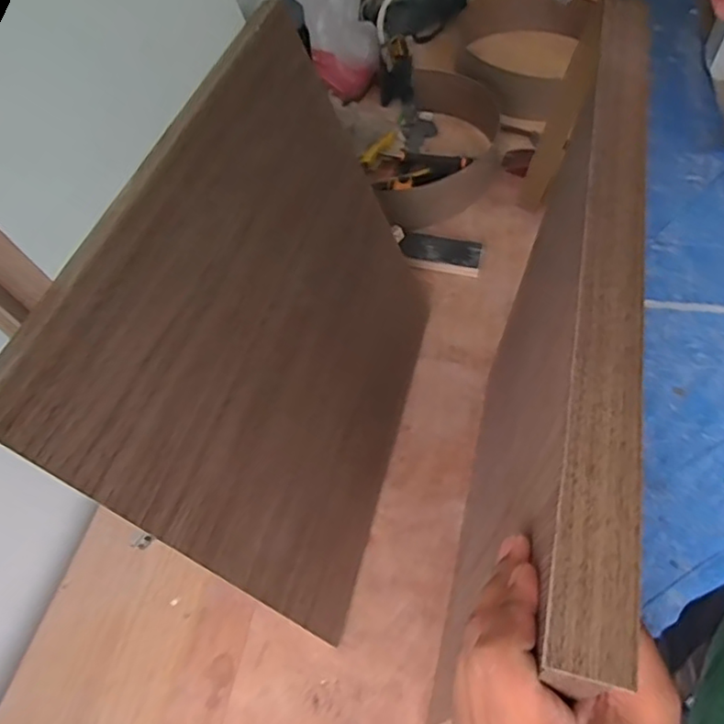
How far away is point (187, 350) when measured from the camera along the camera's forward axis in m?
0.446

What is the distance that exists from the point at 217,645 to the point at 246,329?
353mm

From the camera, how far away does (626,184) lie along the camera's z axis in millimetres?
307

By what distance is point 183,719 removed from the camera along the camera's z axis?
0.588 m

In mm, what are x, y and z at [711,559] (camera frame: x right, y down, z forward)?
(738, 417, 1215)

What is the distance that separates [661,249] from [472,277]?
1091mm

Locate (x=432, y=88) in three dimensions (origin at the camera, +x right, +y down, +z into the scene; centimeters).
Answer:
(13.3, -51.1, 112.9)

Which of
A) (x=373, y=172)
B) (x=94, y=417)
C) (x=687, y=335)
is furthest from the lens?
(x=687, y=335)

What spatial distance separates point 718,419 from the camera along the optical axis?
1411mm

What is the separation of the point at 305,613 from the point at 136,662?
21.0cm

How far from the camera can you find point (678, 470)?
1344 mm

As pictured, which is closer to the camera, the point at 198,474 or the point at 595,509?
the point at 595,509

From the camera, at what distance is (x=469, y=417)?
2.521ft

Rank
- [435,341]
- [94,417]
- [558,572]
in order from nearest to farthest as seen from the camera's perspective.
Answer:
[558,572] < [94,417] < [435,341]

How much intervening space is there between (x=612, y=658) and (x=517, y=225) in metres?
0.856

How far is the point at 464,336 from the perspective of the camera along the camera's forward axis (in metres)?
0.840

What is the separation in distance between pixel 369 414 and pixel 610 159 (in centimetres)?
43.5

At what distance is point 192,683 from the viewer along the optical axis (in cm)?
60.9

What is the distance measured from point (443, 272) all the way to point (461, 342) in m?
0.126

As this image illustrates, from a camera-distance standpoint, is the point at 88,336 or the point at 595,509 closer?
the point at 595,509

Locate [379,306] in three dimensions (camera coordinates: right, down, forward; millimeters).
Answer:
(21, -67, 715)

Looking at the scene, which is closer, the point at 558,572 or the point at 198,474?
the point at 558,572

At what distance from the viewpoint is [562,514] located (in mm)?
207
